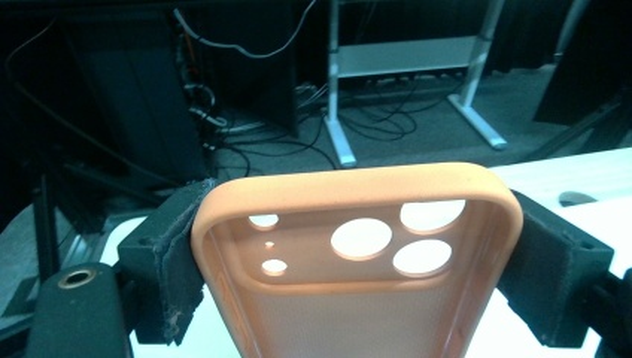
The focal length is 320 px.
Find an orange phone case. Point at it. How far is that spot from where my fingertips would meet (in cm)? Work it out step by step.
Where the fingertips would meet: at (343, 200), depth ≈ 11.4 cm
Orange phone case: at (324, 294), depth ≈ 9.2 cm
Forward = object depth - fingertip depth = 9.2 - 11.4 = -2.2 cm
Right of the fingertips ≈ -0.7 cm
Down from the fingertips ≈ 2.5 cm
Total distance = sqrt(forward^2 + right^2 + down^2) = sqrt((-2.2)^2 + (-0.7)^2 + 2.5^2) = 3.4 cm
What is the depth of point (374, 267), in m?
0.087
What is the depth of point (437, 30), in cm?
177.8
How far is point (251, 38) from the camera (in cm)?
122.5
